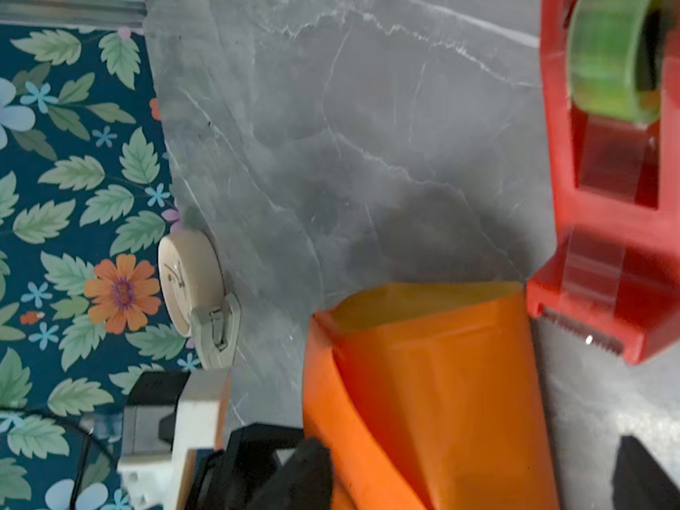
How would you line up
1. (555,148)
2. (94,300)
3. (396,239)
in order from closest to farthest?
(555,148) → (396,239) → (94,300)

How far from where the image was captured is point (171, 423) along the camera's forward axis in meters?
0.294

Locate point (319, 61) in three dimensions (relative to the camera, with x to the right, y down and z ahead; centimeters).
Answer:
(-1.3, -14.3, 37.1)

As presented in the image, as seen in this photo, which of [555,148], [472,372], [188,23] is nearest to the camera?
[555,148]

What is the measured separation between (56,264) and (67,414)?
7.68 inches

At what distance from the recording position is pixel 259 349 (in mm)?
596

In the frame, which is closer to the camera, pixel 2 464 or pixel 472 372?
pixel 472 372

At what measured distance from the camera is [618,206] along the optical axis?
0.456 feet

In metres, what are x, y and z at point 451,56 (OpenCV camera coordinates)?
(0.064, -0.106, 0.254)

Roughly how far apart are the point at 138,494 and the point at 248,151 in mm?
301

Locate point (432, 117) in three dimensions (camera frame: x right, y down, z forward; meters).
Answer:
(0.057, -0.079, 0.278)

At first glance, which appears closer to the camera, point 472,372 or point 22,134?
point 472,372

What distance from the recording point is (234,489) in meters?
0.340

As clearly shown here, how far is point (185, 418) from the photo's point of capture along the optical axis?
291 millimetres

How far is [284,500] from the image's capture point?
0.304ft

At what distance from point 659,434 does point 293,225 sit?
339mm

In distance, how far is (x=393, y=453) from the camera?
0.751 feet

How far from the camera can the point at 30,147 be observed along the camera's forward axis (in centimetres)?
76.0

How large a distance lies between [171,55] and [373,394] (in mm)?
579

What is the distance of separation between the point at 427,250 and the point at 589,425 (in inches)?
5.27

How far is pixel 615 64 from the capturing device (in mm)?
107

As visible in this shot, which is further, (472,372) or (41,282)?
(41,282)

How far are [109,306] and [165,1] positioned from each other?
1.382ft
